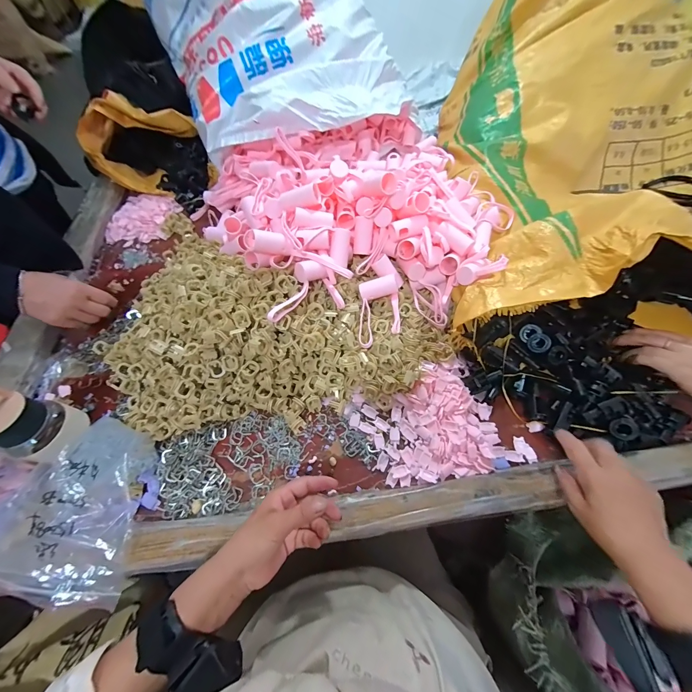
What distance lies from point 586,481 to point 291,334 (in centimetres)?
39.1

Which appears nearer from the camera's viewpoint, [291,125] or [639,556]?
[639,556]

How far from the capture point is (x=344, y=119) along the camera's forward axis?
1.990 ft

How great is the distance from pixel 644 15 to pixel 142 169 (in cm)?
113.7

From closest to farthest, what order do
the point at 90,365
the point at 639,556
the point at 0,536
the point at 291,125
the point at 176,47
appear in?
the point at 639,556 < the point at 0,536 < the point at 90,365 < the point at 291,125 < the point at 176,47

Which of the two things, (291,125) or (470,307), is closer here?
(470,307)

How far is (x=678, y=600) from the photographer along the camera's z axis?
23.7 cm

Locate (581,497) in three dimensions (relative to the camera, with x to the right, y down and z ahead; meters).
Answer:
(0.249, 0.160, 0.310)

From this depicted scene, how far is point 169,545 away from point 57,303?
1.385ft

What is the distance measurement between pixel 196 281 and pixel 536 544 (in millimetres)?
645

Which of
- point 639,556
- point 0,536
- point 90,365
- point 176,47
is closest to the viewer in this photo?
point 639,556

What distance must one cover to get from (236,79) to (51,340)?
2.058ft

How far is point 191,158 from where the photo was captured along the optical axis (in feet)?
2.378

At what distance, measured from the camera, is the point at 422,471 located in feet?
1.280

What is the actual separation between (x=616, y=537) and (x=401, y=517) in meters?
0.205

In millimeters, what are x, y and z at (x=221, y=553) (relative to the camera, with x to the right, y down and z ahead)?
(-117, 196, 277)

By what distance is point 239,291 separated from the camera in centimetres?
42.9

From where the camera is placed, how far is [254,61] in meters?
0.603

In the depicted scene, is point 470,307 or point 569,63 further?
point 569,63

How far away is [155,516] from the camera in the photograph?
38.1cm

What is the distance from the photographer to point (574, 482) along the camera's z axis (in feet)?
1.070

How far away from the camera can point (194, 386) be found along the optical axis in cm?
42.6

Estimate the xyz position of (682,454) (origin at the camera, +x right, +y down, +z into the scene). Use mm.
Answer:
(430, 139, 375)
